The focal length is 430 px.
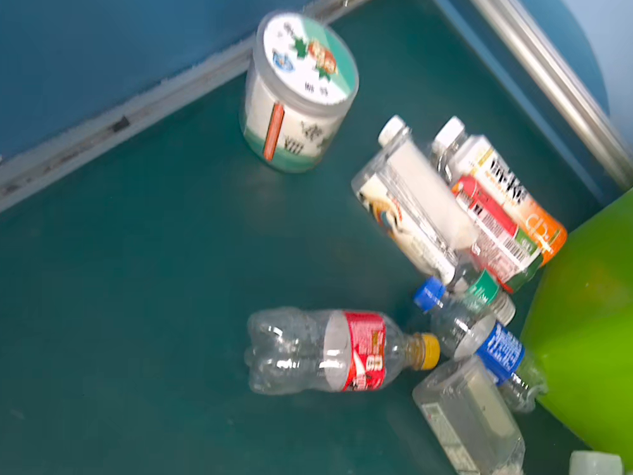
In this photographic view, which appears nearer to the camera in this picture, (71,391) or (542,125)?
(71,391)

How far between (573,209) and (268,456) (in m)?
0.508

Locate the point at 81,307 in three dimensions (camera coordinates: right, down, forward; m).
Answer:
(-0.154, 0.049, 0.333)

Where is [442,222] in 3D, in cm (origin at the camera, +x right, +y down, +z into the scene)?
(11.8, -1.2, 39.0)

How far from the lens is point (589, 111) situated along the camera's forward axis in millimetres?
521

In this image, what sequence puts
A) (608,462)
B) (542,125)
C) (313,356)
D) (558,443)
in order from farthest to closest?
(542,125), (558,443), (608,462), (313,356)

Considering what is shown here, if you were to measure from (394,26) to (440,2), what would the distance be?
105mm

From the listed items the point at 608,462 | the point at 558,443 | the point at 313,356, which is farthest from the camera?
the point at 558,443

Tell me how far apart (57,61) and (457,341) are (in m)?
0.357

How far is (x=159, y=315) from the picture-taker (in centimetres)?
34.3

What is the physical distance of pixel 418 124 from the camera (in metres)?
0.518

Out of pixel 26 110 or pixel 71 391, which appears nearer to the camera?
pixel 71 391

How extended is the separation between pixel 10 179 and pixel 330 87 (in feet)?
0.751

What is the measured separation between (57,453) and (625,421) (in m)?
0.470

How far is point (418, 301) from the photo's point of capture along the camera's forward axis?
38.5 cm

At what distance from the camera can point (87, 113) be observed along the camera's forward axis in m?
0.403

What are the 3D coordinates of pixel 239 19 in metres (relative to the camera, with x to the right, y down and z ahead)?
(-0.063, -0.185, 0.476)

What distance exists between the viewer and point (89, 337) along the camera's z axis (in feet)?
1.065

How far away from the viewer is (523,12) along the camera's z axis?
54.2 centimetres

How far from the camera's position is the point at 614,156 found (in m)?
0.519

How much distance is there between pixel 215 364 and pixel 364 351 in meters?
0.113

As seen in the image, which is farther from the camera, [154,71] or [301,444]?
[154,71]

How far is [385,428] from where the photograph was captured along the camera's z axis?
349mm
